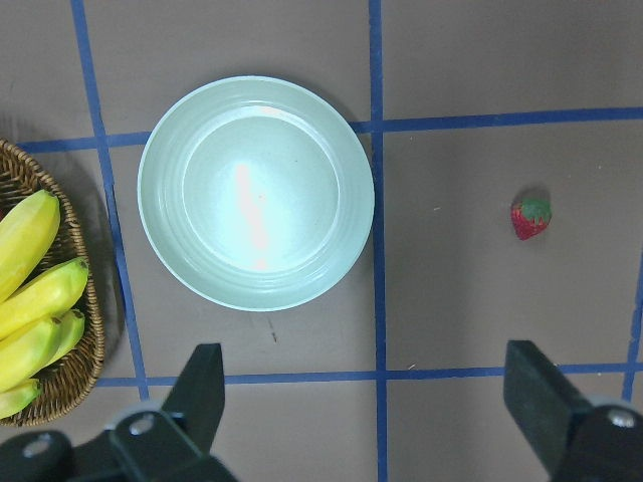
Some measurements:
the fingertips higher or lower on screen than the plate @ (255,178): lower
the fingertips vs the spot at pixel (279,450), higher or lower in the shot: higher
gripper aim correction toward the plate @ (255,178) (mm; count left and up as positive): [+80, +40]
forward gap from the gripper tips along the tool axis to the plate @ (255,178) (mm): 253
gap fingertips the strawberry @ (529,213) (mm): 279
